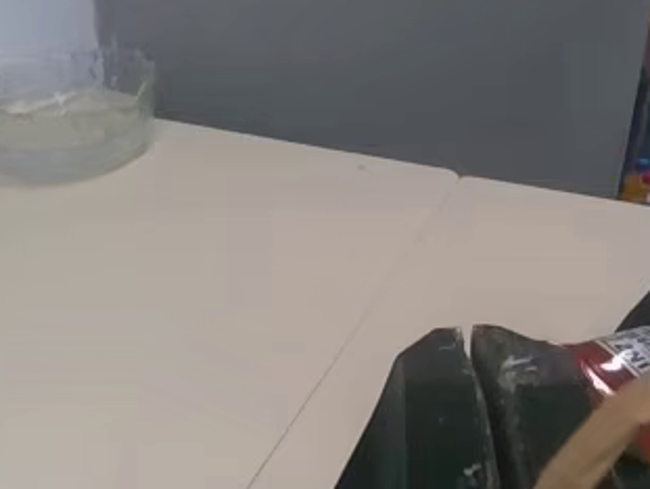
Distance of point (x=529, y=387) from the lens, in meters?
Depth: 0.074 meters.

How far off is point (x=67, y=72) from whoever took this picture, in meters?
It's roughly 0.775 meters from the lens.

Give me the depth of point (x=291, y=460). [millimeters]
377 millimeters, roughly.

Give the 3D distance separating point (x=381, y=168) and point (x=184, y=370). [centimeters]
roughly 28.5 centimeters

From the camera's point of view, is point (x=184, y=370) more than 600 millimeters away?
No.

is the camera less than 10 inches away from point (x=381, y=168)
No.

